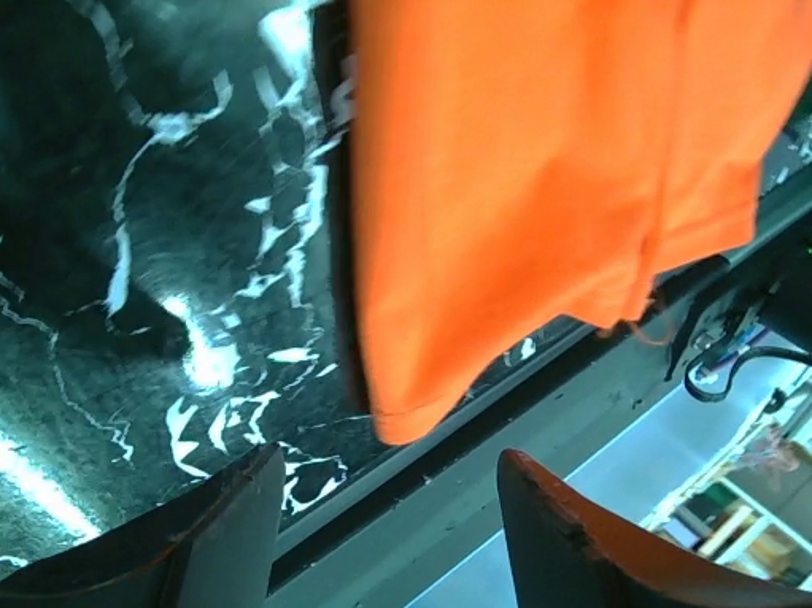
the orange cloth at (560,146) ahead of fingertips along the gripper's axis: 81 millimetres
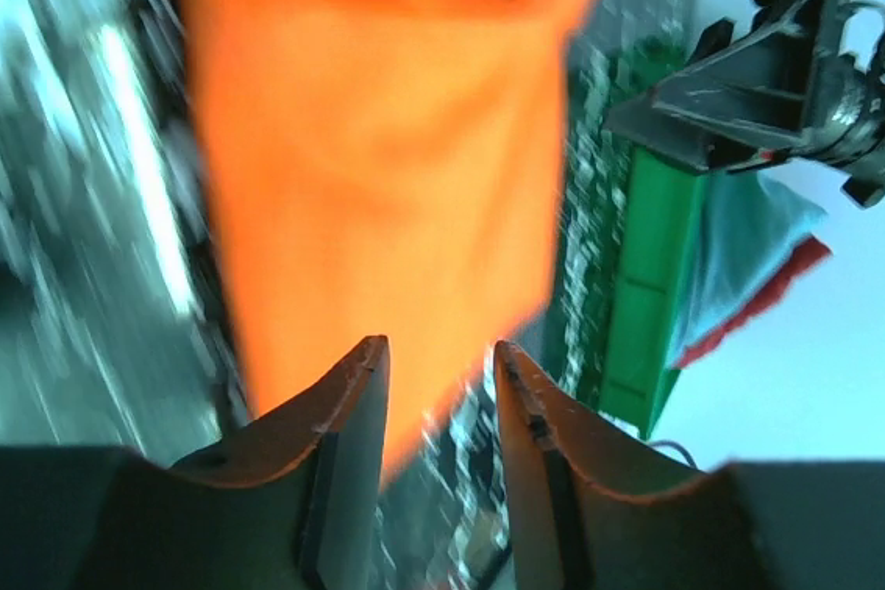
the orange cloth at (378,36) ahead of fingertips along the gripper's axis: 88 millimetres
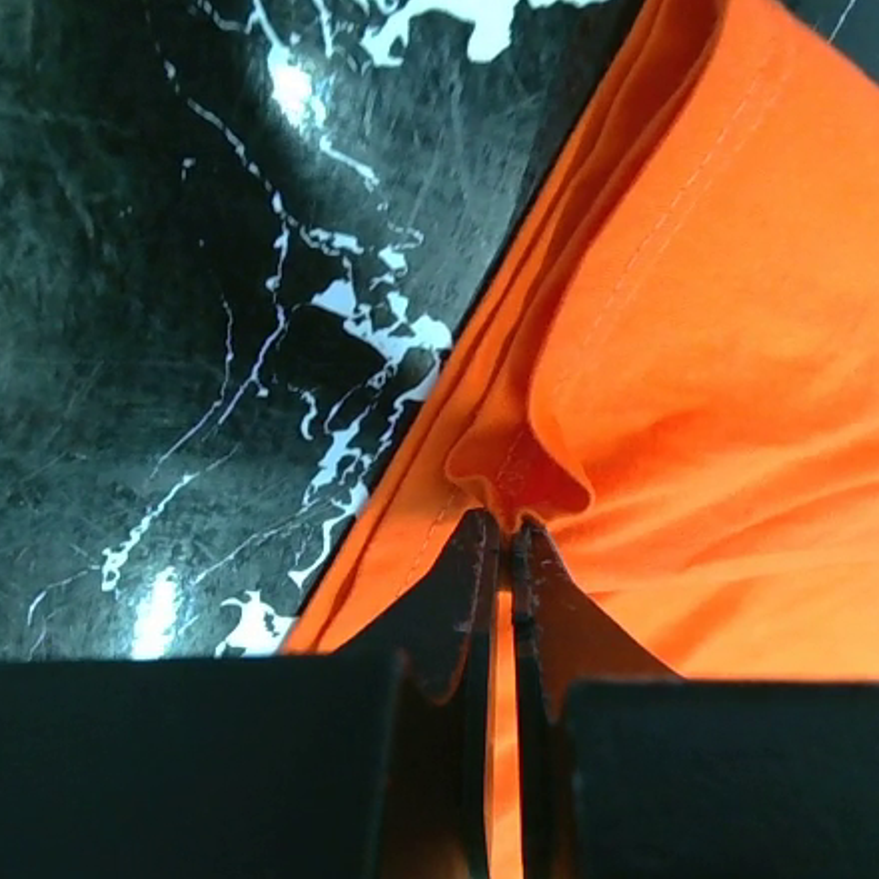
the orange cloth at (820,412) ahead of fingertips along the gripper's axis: 36 millimetres
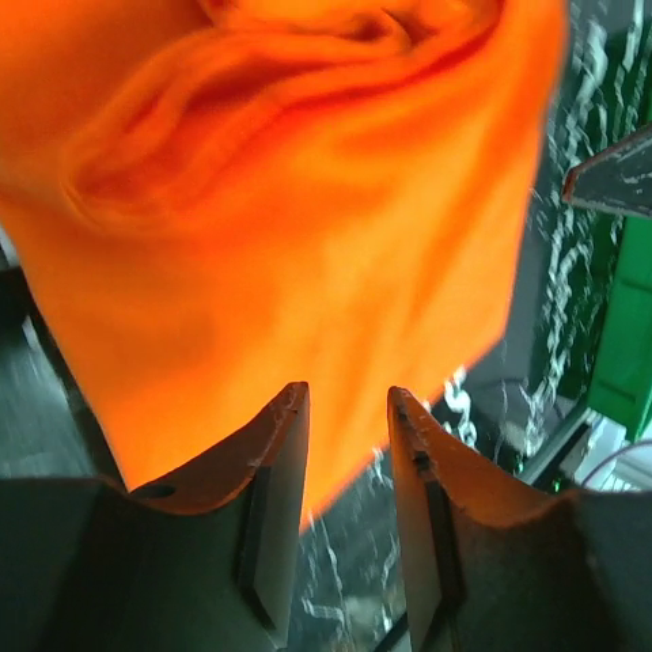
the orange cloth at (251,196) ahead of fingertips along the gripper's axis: 39 millimetres
